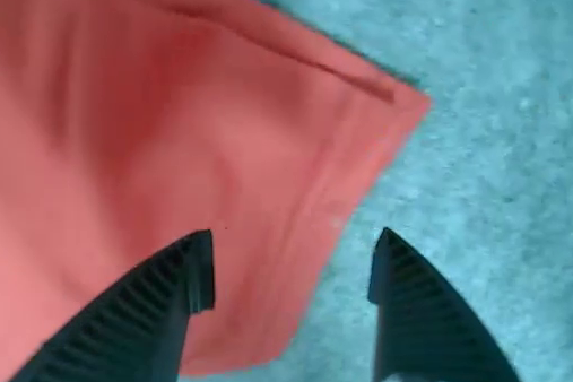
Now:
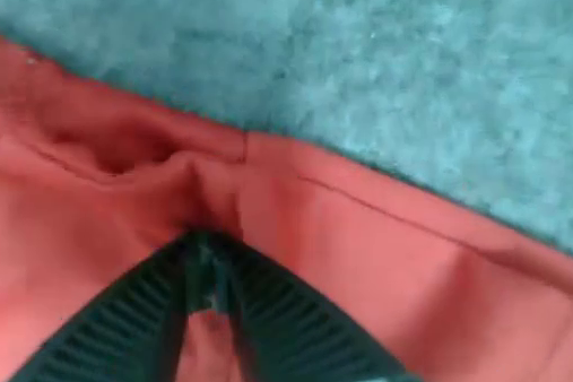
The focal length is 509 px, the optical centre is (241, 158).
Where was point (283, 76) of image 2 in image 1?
out of view
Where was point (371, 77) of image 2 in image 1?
out of view
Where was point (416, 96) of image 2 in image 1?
out of view
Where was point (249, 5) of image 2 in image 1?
out of view
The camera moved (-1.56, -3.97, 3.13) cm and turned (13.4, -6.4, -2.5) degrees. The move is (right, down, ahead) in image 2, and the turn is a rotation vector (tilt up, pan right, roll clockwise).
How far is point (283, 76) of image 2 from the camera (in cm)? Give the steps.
In image 1: out of view, so can't triangulate
Estimated depth ≈ 12.4 cm
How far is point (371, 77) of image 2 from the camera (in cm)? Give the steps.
In image 1: out of view, so can't triangulate
Estimated depth ≈ 12.1 cm
